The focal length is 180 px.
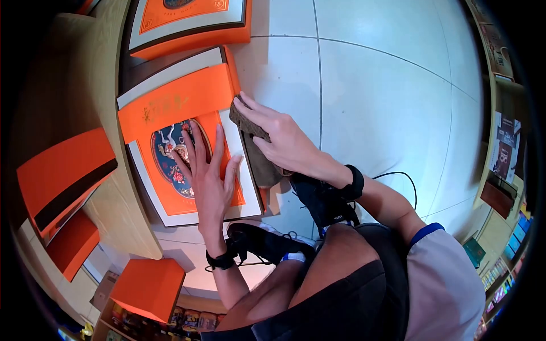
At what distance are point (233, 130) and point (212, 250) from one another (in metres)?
0.228

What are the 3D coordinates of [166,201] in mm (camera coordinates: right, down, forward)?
(-245, 69, 352)

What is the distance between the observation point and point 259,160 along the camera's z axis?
317 millimetres

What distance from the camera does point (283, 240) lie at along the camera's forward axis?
1.476ft

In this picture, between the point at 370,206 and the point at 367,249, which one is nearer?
the point at 367,249

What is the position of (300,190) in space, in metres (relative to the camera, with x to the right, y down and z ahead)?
(0.069, 0.045, 0.410)

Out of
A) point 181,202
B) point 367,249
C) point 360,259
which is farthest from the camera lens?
point 181,202

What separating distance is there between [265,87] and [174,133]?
222 millimetres

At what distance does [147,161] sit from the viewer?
0.312 metres

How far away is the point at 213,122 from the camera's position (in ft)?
0.963

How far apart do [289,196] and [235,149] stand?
231 millimetres

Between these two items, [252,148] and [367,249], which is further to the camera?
[252,148]

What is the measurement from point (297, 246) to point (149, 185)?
40.2 cm

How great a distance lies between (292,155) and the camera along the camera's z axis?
0.831 ft

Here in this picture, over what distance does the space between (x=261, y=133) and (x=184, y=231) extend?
46.5cm

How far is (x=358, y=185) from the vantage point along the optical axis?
26.1cm

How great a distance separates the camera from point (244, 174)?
332 millimetres

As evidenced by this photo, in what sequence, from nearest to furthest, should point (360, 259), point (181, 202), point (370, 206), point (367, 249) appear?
1. point (360, 259)
2. point (367, 249)
3. point (370, 206)
4. point (181, 202)

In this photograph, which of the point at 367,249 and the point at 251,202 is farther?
the point at 251,202

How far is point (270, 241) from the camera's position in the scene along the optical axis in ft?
1.502

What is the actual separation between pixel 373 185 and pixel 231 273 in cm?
33.3

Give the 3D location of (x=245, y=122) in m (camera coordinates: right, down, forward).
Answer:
(-0.039, -0.075, 0.258)

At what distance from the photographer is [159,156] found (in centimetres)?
31.0
